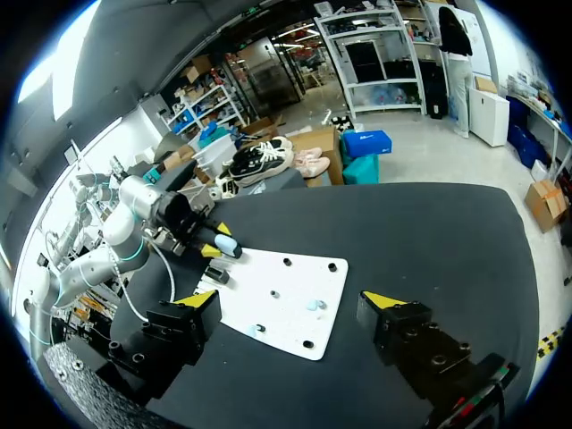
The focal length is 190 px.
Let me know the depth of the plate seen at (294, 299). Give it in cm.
The plate seen at (294, 299) sits about 27.2 cm away.

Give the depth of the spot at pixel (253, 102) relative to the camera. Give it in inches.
It's roughly 120.9 in from the lens.

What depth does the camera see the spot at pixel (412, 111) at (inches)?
Depth: 83.0 in.

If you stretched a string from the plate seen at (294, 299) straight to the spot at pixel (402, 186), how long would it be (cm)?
It comes to 30.9 cm.

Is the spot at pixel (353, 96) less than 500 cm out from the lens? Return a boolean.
True

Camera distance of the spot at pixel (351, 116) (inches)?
Approximately 101.0 in.

